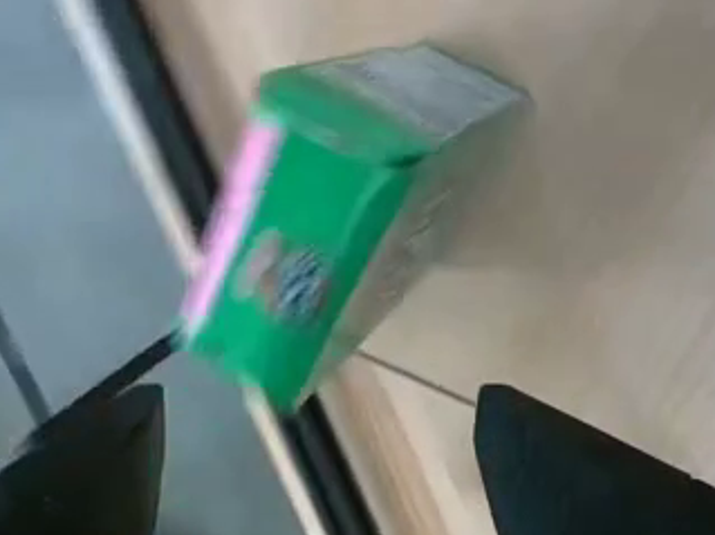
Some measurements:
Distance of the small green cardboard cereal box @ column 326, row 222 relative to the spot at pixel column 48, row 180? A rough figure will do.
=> approx. 1566 millimetres
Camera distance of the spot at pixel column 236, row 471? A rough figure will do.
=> approx. 1629 millimetres
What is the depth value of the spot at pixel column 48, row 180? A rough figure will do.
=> approx. 1545 millimetres
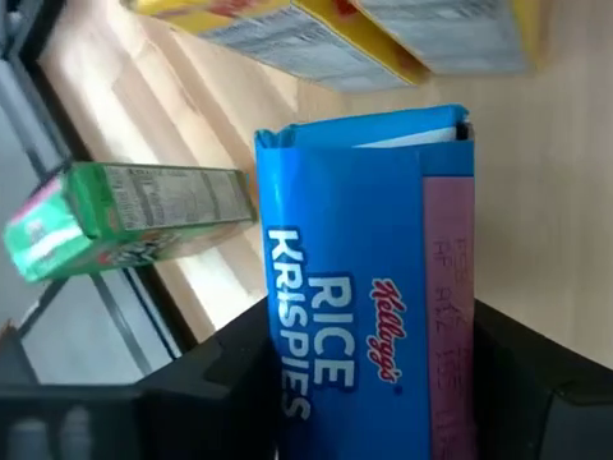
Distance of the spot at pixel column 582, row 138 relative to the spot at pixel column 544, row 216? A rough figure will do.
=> approx. 33 millimetres
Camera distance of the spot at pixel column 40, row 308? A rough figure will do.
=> approx. 2115 millimetres
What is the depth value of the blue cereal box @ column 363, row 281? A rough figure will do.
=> approx. 68 millimetres
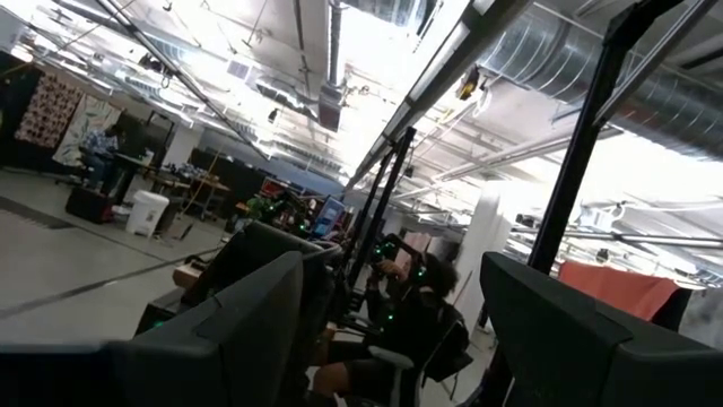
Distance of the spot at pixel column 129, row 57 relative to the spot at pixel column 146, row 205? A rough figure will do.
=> approx. 2269 millimetres
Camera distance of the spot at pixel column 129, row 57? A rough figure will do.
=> approx. 5336 millimetres
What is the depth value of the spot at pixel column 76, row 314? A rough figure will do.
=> approx. 2549 millimetres
